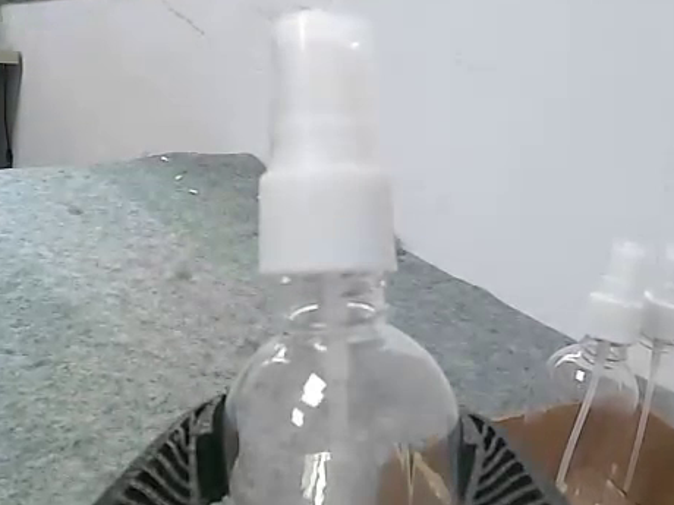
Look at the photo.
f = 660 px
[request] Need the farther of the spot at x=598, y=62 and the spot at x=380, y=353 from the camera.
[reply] the spot at x=598, y=62
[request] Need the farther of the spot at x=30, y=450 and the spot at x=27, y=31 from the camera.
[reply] the spot at x=27, y=31
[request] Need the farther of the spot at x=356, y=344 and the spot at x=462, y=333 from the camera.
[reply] the spot at x=462, y=333
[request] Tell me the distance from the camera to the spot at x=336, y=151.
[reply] 10.1 cm
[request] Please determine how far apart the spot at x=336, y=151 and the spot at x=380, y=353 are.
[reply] 3.4 cm
